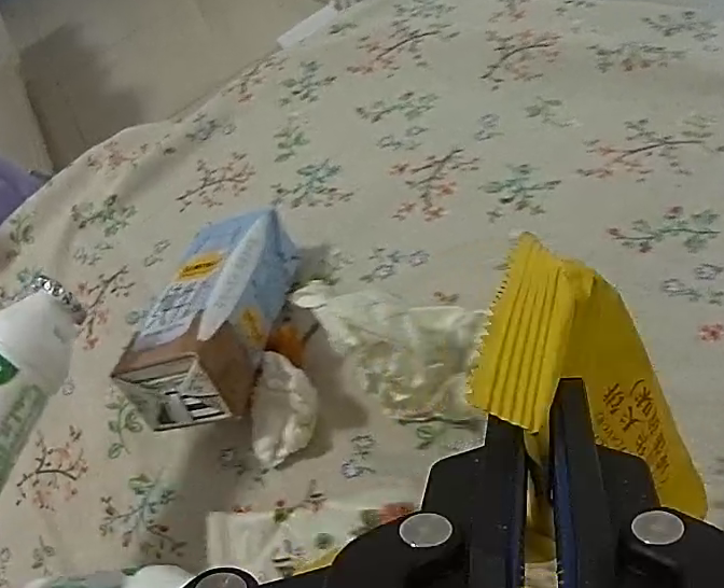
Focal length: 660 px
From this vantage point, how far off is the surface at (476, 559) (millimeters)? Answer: I'd say 74 millimeters.
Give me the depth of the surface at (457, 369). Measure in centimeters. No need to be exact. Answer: The camera is 24 centimeters from the surface at (457, 369).
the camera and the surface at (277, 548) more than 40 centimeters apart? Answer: No
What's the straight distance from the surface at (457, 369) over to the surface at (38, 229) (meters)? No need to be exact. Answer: Best guess: 0.34 meters.
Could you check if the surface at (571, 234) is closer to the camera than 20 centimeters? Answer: No
